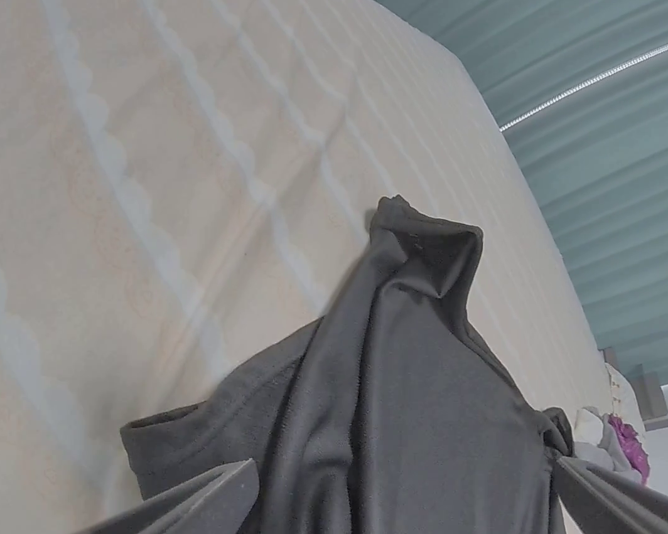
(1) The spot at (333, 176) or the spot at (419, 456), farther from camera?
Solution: The spot at (333, 176)
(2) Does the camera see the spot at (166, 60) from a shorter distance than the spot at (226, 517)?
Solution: No
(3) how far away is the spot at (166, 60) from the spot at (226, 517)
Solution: 25.1 centimetres
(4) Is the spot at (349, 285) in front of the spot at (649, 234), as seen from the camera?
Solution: Yes
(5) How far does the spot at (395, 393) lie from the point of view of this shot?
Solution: 20.9 centimetres
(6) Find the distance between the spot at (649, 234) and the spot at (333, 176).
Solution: 162.5 centimetres
